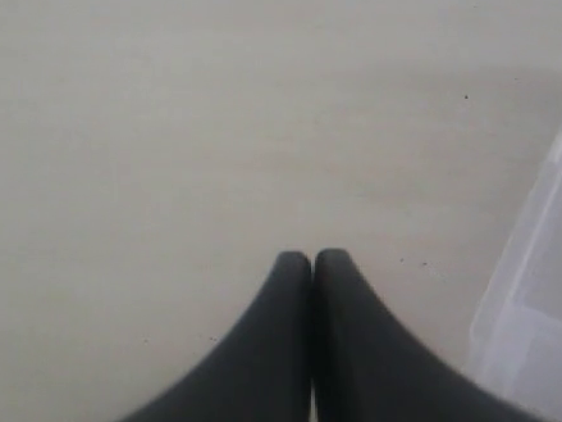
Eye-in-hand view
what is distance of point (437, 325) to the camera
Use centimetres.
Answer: 30.4
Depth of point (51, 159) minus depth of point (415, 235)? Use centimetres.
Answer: 7.2
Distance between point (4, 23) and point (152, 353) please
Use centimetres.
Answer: 40.3
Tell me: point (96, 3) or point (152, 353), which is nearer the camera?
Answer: point (152, 353)
